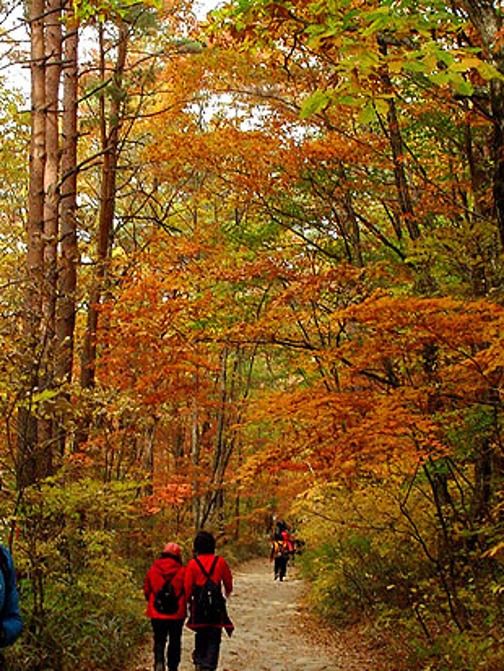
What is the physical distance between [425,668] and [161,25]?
44.2ft

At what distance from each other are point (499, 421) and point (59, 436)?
462cm

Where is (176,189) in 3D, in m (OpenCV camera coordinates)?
(-1.85, -3.54, 23.19)

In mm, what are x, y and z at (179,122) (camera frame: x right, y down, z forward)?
(-1433, -4186, 18869)

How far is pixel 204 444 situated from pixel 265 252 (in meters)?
20.6

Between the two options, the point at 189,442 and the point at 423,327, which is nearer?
the point at 423,327

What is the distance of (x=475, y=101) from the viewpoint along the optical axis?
24.5 ft

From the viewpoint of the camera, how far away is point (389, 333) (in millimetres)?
8994

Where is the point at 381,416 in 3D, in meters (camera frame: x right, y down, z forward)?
(1.18, 0.75, 8.73)

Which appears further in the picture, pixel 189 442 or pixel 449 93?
pixel 189 442

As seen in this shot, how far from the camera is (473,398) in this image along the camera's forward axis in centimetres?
873

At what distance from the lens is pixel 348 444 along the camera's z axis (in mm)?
8865

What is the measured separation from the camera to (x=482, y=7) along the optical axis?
6.83 m

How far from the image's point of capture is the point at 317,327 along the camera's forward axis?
13744 mm

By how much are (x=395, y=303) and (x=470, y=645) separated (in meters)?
3.46

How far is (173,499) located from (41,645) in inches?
400

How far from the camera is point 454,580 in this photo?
1049 cm

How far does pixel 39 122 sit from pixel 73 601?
23.5ft

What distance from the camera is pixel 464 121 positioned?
402 inches

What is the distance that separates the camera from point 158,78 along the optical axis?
67.5 ft

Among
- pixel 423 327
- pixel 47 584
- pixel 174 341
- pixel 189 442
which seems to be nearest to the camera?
pixel 423 327

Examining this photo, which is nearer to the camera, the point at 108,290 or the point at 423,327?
the point at 423,327

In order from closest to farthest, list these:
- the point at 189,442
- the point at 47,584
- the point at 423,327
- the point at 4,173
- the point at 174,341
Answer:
1. the point at 423,327
2. the point at 47,584
3. the point at 174,341
4. the point at 4,173
5. the point at 189,442
